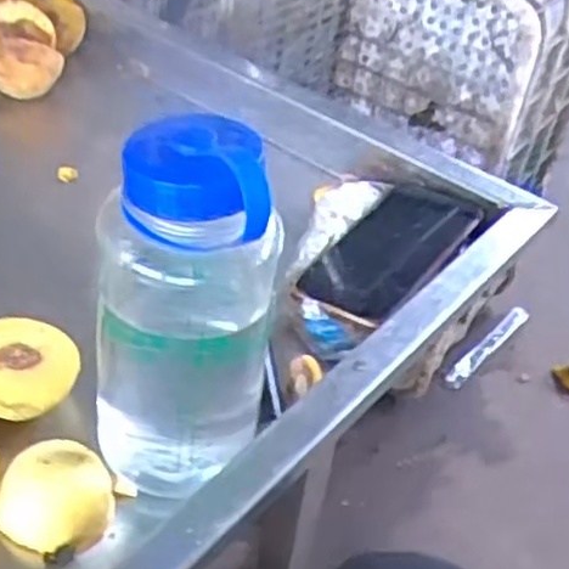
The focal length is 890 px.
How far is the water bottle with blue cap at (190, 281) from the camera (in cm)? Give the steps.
Opposite edges: (187, 115), (187, 496)
Actual span ≈ 19.5 cm
Span in the image = 496 - 115 = 381 px
Depth = focal length · actual span / span in the image = 890 · 19.5 / 381 = 45.6 cm
